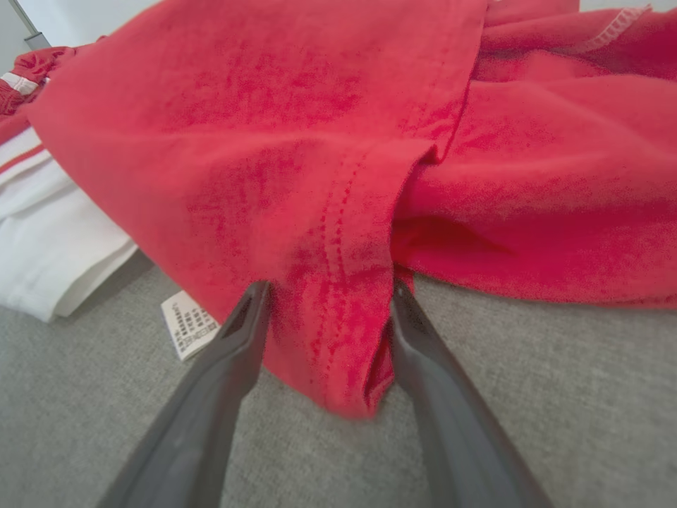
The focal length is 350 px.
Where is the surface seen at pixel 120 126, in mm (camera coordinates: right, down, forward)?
(-89, -52, 142)

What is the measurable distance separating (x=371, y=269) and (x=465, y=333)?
3.0cm

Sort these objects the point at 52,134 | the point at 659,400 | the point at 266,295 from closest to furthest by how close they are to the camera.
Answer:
the point at 659,400, the point at 266,295, the point at 52,134

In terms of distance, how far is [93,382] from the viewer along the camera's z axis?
0.115 meters

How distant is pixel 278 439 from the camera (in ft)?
0.281

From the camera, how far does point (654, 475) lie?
60 millimetres

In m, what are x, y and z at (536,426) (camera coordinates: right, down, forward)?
(0.043, 0.038, 0.071)

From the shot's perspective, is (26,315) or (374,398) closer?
(374,398)

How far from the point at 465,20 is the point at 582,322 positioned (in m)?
0.133

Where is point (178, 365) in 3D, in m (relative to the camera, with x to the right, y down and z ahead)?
(-0.052, 0.036, 0.110)

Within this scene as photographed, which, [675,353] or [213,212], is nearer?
[675,353]

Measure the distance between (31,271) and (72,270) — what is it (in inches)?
0.83

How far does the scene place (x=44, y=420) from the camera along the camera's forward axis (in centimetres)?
11.3

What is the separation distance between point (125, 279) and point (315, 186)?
98mm

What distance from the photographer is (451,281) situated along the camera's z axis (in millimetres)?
103

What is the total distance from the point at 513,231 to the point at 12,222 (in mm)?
198

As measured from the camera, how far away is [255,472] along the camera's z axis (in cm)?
8.2

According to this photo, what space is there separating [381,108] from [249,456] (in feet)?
0.412

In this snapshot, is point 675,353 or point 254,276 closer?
point 675,353

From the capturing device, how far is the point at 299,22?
0.484 feet

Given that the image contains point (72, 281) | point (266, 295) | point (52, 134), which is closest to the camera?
point (266, 295)

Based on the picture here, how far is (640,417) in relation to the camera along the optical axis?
0.066 meters

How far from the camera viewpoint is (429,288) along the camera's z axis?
0.105 metres
